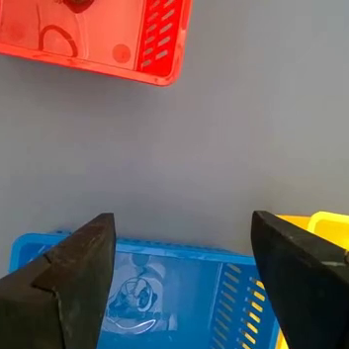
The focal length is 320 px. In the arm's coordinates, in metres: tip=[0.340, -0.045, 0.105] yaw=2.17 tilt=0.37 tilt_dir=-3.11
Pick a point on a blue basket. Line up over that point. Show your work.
Blue basket: pixel (144, 282)
Spot straight below the gripper: (134, 195)
Offset right in the picture ≈ 0.008 m
Offset up in the picture ≈ -0.061 m
Picture right, in the arm's axes = (cos(yaw), sin(yaw)) = (cos(2.17), sin(2.17)) = (-0.564, 0.826)
Picture up, in the arm's axes = (-sin(yaw), cos(yaw)) = (-0.826, -0.564)
Move = offset right × picture right + offset up × picture up = 0.008 × (-0.564, 0.826) + (-0.061) × (-0.826, -0.564) = (0.046, 0.041) m
Target = tip + move = (0.340, -0.045) + (0.046, 0.041) = (0.386, -0.004) m
Distance to move = √(0.046² + 0.041²) = 0.062 m
Lined up to begin with (within 0.02 m)? 0.062 ≥ 0.02, so no
